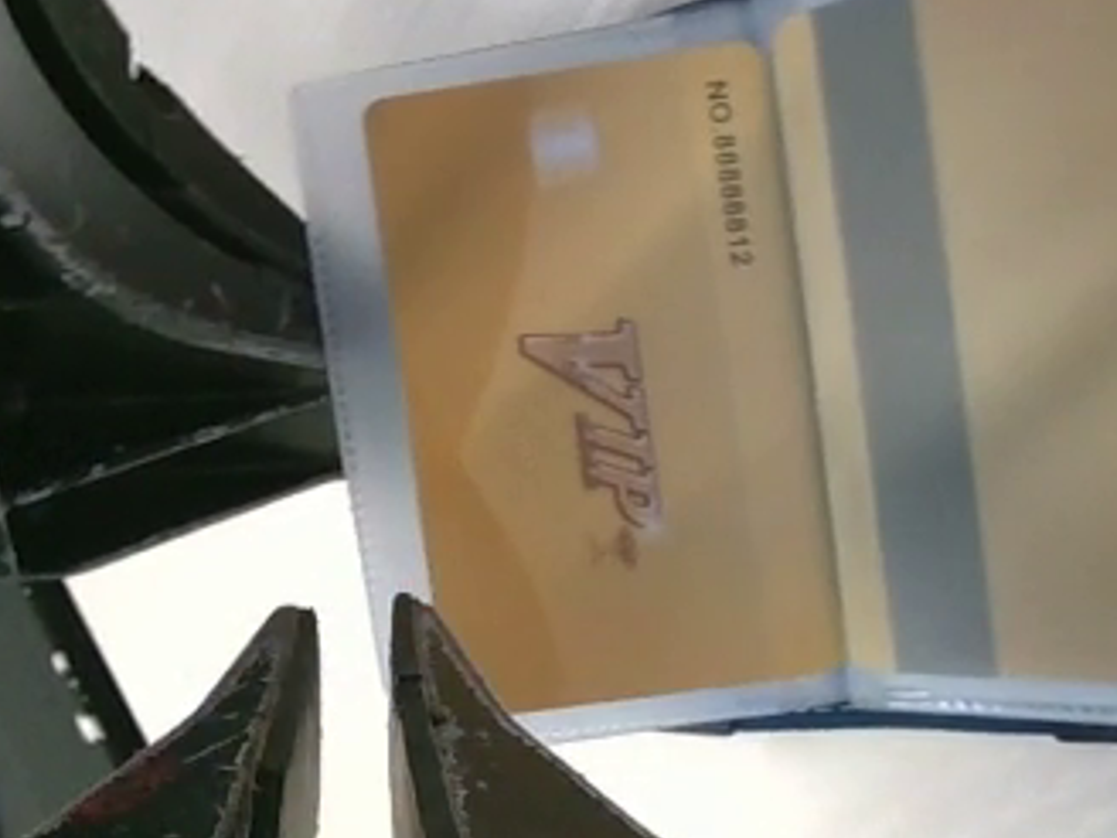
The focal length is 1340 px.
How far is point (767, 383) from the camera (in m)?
0.180
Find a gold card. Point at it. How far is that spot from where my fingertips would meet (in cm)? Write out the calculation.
Where the fingertips would meet: at (354, 635), depth ~ 14.9 cm
Gold card: at (587, 240), depth ~ 18.2 cm
Ahead = object depth - fingertip depth = 18.2 - 14.9 = 3.3 cm
Right of the fingertips ~ 3.1 cm
Down from the fingertips ~ -4.9 cm
Straight-line distance = sqrt(ahead**2 + right**2 + down**2) = sqrt(3.3**2 + 3.1**2 + (-4.9)**2) = 6.7 cm
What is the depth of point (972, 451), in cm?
16.2
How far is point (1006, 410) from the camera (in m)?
0.159
